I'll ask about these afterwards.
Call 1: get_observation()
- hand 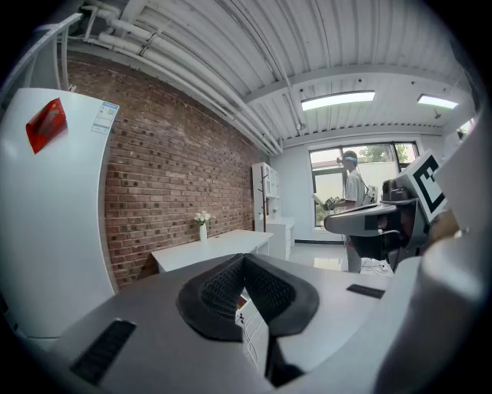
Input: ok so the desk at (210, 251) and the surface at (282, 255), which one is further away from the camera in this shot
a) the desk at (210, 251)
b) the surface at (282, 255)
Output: b
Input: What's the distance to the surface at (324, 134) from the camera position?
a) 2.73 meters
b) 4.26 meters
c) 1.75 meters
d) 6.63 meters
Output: a
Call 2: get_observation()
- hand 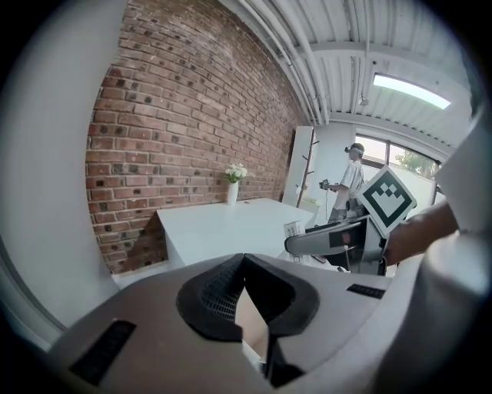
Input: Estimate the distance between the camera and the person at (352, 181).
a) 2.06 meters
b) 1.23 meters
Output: b
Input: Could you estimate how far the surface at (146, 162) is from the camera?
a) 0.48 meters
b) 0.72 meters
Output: a
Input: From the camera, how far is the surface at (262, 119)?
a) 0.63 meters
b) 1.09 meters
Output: b
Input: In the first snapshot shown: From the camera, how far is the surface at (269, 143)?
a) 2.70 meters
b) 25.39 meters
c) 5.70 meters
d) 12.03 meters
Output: a
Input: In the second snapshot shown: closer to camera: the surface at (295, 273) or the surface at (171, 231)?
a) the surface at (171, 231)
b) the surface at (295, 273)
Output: b
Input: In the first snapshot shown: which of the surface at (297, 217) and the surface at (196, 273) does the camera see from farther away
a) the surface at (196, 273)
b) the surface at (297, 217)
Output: b
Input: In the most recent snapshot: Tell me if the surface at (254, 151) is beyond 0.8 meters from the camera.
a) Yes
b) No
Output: a
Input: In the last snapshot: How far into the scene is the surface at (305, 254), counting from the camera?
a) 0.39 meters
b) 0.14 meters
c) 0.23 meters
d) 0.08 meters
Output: b
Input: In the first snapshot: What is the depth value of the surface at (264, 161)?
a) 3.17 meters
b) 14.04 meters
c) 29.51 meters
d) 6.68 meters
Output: a
